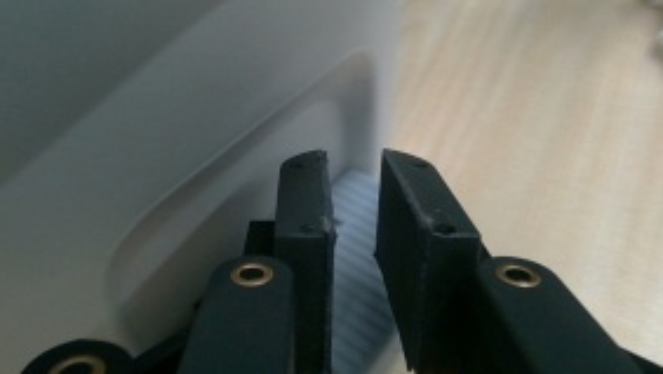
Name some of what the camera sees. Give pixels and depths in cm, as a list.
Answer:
- ribbed grey pedal [356, 231]: 11.0 cm

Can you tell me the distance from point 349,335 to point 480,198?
92mm

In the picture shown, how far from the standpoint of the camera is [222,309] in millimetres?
61

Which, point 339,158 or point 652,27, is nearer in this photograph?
point 339,158

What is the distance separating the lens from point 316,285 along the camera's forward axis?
74 mm

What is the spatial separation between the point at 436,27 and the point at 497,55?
35mm

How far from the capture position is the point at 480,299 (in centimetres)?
6.5

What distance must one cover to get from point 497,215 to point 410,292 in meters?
0.10

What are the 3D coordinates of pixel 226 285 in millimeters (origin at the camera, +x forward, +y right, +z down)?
(65, -13, 13)

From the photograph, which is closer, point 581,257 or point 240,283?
point 240,283

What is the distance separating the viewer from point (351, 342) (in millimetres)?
94

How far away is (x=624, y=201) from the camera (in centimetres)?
16.6

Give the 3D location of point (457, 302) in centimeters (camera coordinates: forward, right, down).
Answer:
(7.2, 1.7, 1.6)

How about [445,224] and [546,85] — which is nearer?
[445,224]

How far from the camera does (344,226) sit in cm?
11.1

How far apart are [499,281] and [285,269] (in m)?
0.03

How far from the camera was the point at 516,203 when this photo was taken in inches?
6.63

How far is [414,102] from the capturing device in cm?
20.6
